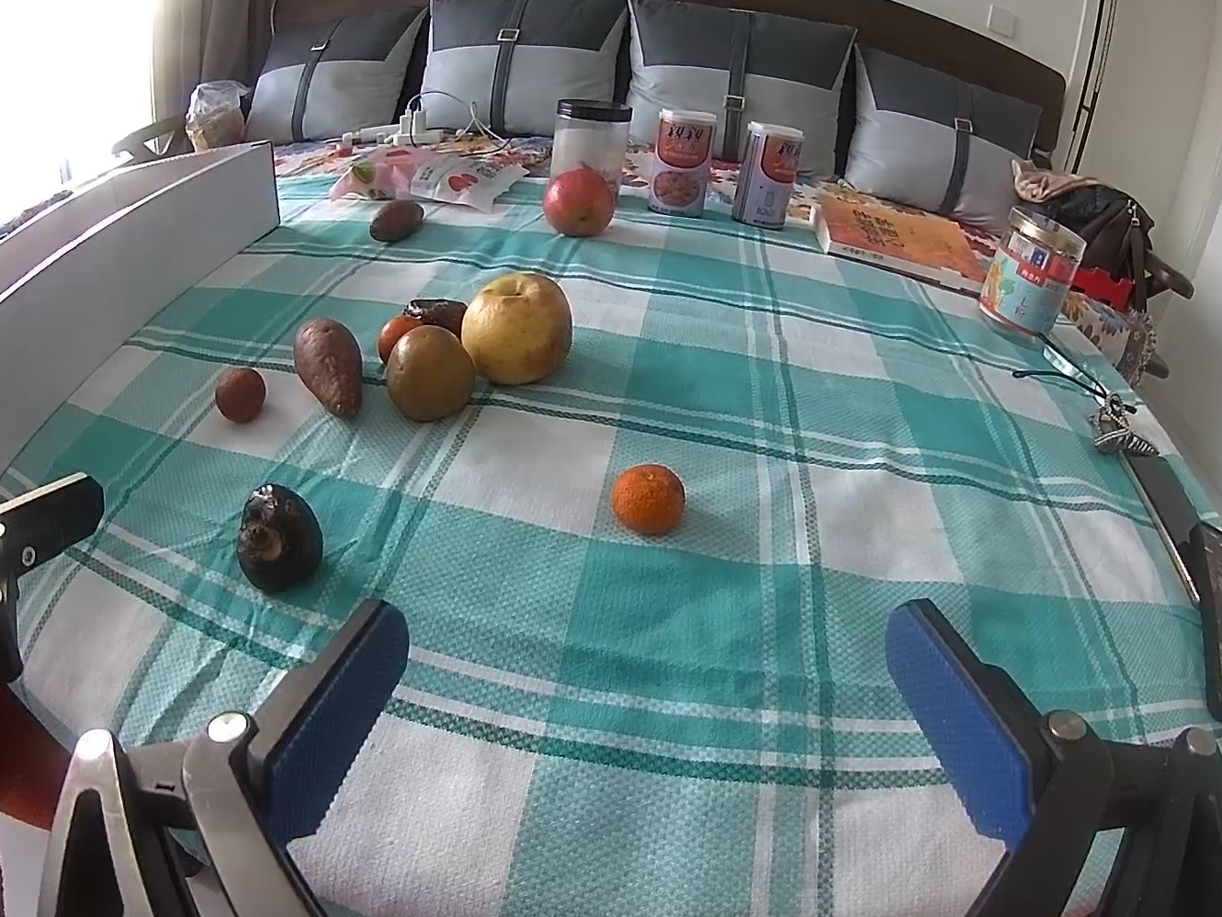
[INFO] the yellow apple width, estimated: 6 cm
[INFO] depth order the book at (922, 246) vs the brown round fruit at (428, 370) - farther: The book
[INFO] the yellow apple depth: 29 cm
